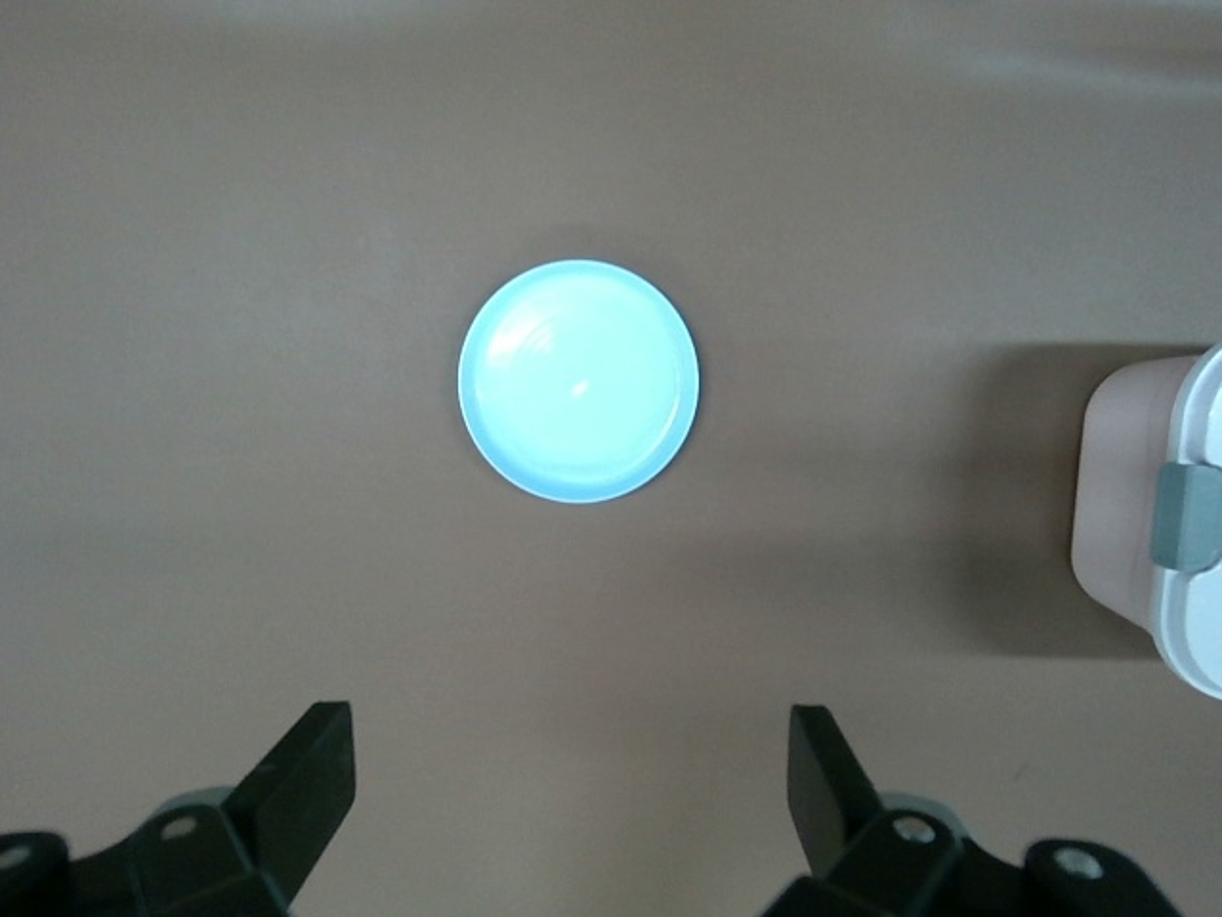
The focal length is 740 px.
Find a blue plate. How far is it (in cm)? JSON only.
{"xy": [579, 383], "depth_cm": 58.3}
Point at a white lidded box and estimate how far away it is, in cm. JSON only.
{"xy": [1165, 516], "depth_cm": 45.0}
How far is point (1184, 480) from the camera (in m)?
0.441
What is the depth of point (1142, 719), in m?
0.618
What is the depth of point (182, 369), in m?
0.588
